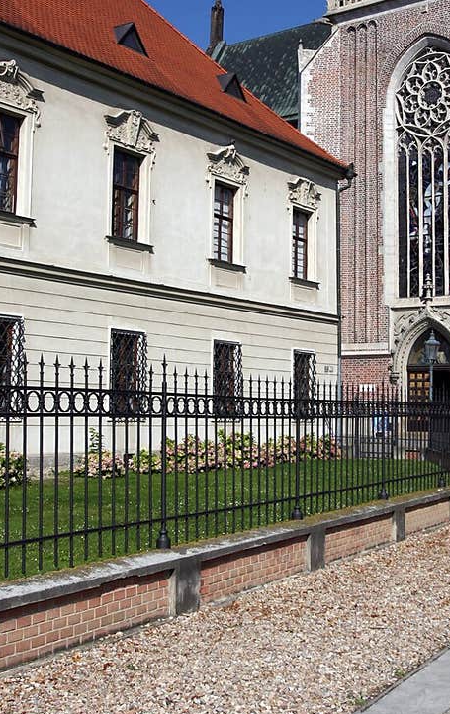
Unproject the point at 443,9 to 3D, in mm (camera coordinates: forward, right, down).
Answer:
(34991, 8125, -12952)

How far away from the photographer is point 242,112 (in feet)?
78.2

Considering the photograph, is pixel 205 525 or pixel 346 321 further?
pixel 346 321

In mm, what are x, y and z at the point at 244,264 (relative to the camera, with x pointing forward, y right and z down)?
(22951, 477, -2204)

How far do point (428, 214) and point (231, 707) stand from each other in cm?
3191

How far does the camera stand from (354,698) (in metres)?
5.77

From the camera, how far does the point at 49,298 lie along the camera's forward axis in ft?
59.2

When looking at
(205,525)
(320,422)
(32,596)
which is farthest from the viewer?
(320,422)

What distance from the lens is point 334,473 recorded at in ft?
35.6

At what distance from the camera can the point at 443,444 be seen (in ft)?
45.0

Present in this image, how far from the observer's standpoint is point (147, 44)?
73.9 feet

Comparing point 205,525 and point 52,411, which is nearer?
point 52,411

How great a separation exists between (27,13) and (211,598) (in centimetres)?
1368

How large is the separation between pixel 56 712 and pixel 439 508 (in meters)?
8.55

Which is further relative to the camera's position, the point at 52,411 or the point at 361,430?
the point at 361,430

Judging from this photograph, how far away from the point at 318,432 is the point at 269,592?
108 inches

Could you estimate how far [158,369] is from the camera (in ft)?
67.8

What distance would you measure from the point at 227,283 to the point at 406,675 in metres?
16.8

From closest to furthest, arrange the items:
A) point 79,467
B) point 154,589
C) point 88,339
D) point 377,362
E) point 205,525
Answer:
1. point 154,589
2. point 205,525
3. point 79,467
4. point 88,339
5. point 377,362

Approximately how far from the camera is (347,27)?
37.8 metres

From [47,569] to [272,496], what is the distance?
2799mm

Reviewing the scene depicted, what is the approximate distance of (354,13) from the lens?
37541 mm

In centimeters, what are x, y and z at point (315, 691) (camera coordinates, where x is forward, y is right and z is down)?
(587, 55, 200)
